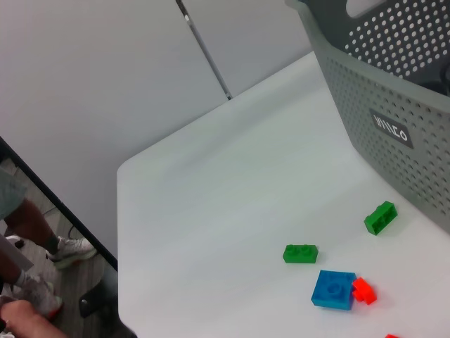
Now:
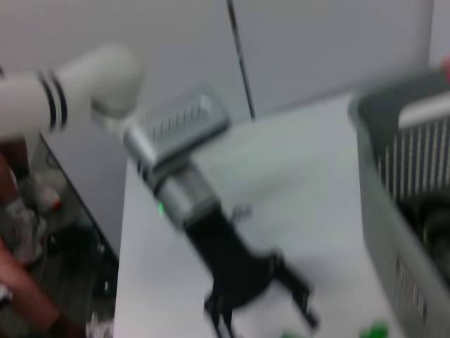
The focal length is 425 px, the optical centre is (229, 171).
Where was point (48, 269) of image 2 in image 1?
[85, 333]
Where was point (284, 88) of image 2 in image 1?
[254, 64]
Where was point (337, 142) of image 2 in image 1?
[313, 90]
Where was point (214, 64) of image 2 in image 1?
[177, 54]
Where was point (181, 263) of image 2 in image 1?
[176, 236]
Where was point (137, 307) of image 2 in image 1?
[138, 287]
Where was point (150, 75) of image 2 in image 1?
[119, 80]
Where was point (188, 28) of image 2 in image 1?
[142, 24]
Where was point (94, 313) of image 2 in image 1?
out of view
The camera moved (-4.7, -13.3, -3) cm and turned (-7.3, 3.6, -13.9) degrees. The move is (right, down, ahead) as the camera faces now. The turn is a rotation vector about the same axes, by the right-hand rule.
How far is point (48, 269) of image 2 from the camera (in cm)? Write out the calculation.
Same point in image 1: (85, 333)
Lens distortion: small
Corrected for the turn = (85, 333) rotated by (7.3, -3.6, 13.9) degrees = (32, 236)
Shift in y = 236 − 269 = -33 px
Pixels from centre = 236 − 171 = 65 px
Depth = (focal length × move down − pixels from centre × move ahead) ÷ shift = (425 × (-13.3) − 65 × (-3)) ÷ (-33) = (-5652.5 − (-195)) ÷ (-33) = -5457.5 ÷ (-33) = 165.4 cm
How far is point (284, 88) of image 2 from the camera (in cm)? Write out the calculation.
Same point in image 1: (254, 64)
Lens distortion: small
Corrected for the turn = (254, 64) rotated by (7.3, -3.6, 13.9) degrees = (261, 12)
Shift in y = 12 − 88 = -76 px
Pixels from centre = 12 − 171 = -159 px
Depth = (focal length × move down − pixels from centre × move ahead) ÷ shift = (425 × (-13.3) − (-159) × (-3)) ÷ (-76) = (-5652.5 − 477) ÷ (-76) = -6129.5 ÷ (-76) = 80.7 cm
